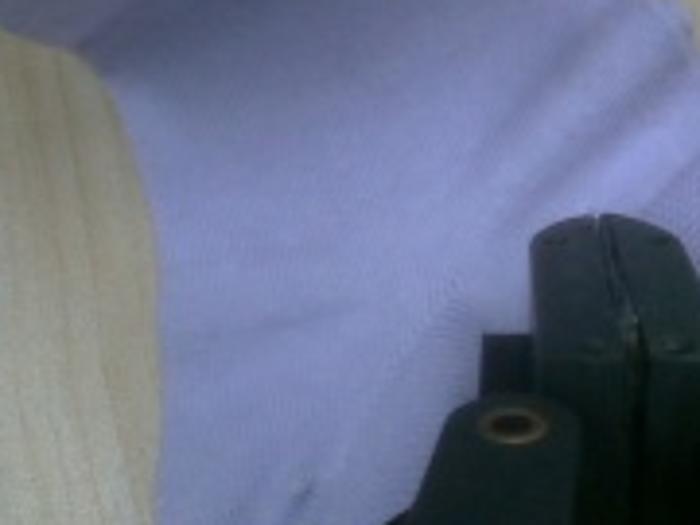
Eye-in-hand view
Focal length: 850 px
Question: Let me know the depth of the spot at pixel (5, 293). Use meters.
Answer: 0.141 m or so.

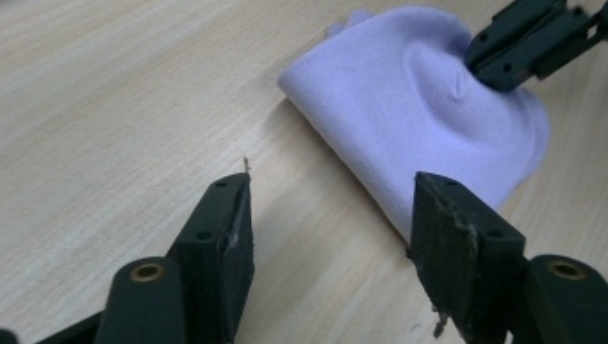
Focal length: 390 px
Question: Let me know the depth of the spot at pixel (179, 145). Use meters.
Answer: 0.133 m or so.

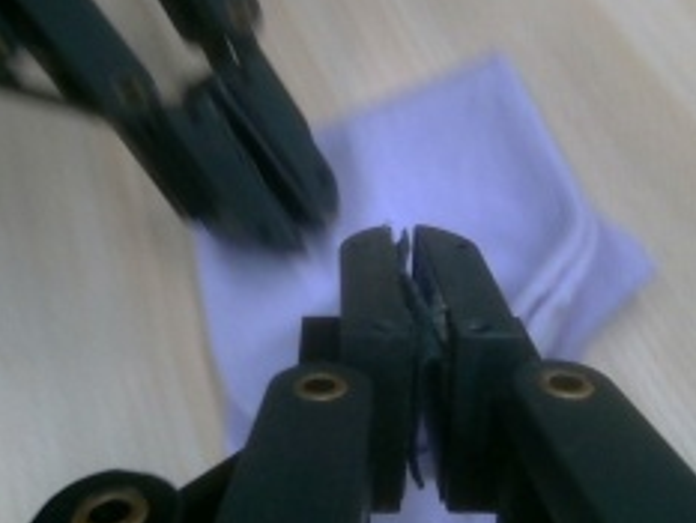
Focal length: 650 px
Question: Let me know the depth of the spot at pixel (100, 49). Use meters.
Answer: 0.109 m or so.

